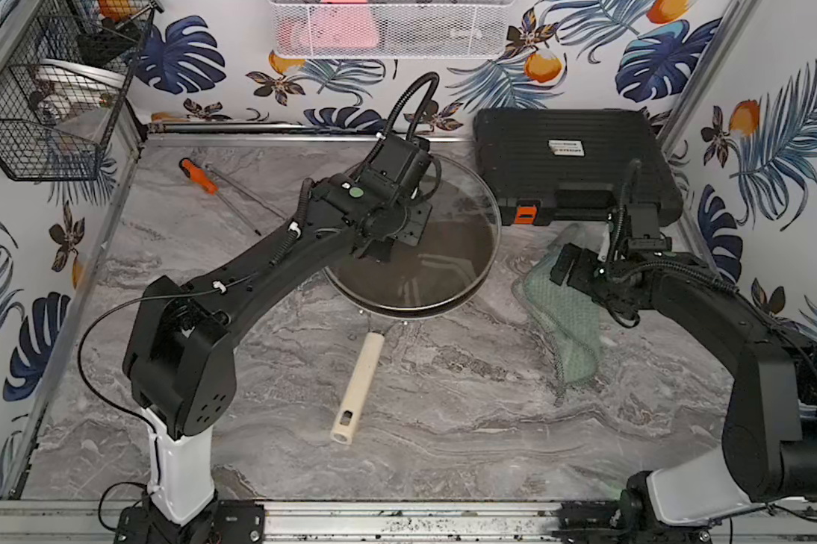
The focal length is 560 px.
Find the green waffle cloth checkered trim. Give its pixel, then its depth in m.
(570, 319), 0.944 m
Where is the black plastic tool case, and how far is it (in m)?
(549, 164), 1.113 m
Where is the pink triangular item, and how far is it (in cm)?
(343, 19), 93.4 cm
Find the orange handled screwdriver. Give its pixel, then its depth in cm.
(187, 166), 116.1 cm
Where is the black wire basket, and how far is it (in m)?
(44, 99), 0.852 m
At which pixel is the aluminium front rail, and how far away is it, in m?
(4, 533), 0.775 m
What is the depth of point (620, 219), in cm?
74.6
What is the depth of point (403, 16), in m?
0.960
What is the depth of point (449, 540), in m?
0.767
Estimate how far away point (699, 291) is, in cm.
59.3
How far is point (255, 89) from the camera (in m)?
1.186
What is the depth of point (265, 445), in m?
0.839
